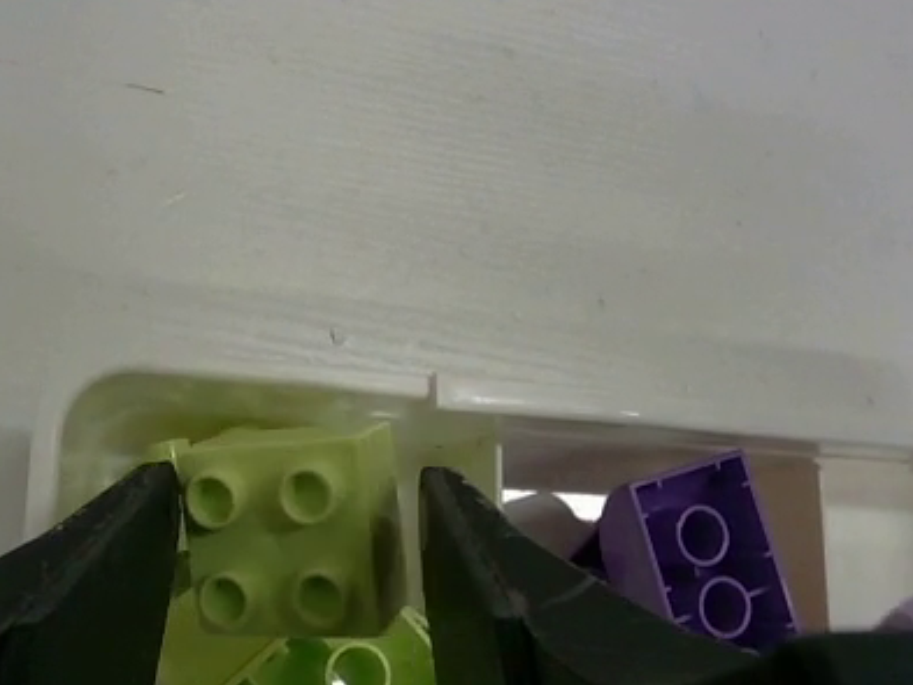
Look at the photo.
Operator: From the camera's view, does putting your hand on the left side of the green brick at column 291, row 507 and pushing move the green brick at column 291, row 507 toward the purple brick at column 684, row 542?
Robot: Yes.
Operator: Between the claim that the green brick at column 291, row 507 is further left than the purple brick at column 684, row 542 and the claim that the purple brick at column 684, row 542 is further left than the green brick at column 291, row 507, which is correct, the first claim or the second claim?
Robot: The first claim.
